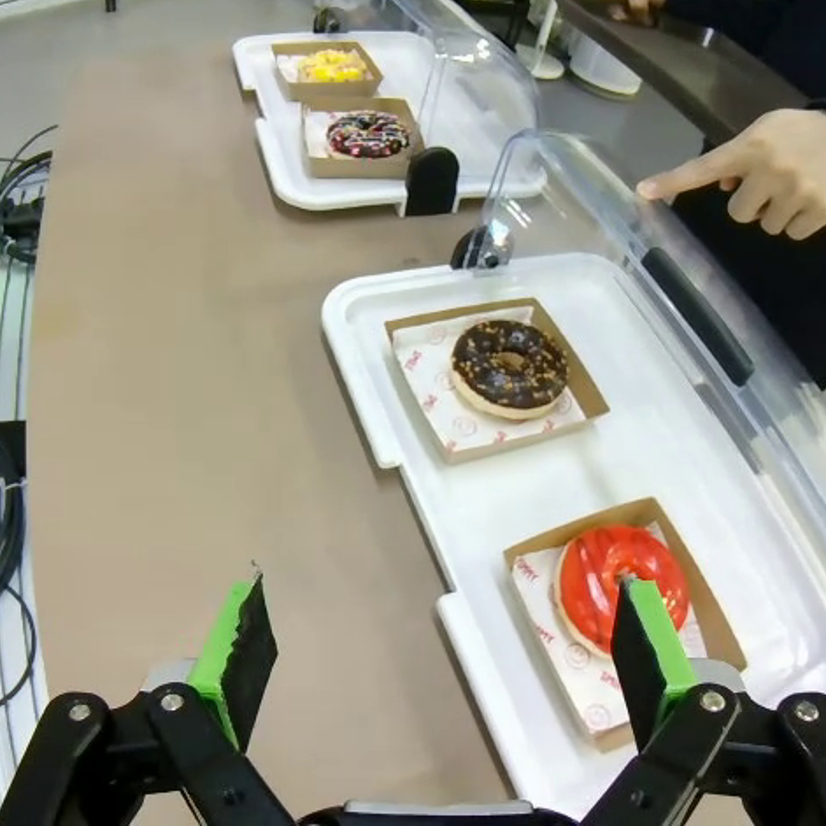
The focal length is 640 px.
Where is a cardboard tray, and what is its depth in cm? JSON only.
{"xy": [297, 90], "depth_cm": 71.8}
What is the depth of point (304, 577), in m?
0.402
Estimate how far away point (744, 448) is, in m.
0.505
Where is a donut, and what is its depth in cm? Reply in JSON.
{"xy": [507, 365], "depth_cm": 50.0}
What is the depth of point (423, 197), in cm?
62.0
